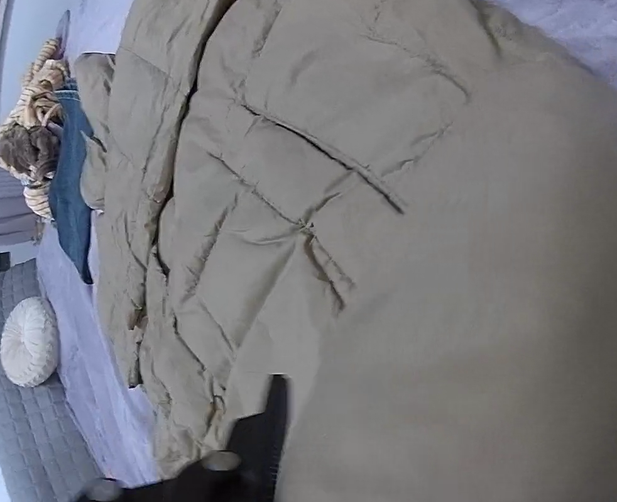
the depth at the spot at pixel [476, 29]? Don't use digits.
Four inches

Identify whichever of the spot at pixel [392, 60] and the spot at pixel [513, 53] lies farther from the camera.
The spot at pixel [392, 60]

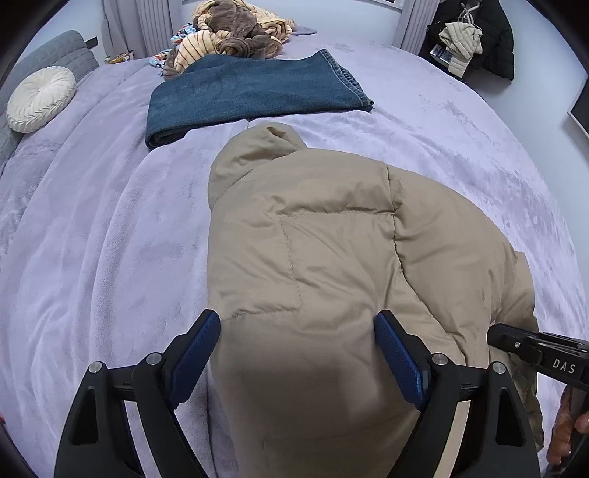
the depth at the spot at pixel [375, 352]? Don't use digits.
Four inches

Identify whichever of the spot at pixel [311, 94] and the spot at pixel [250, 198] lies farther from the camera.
The spot at pixel [311, 94]

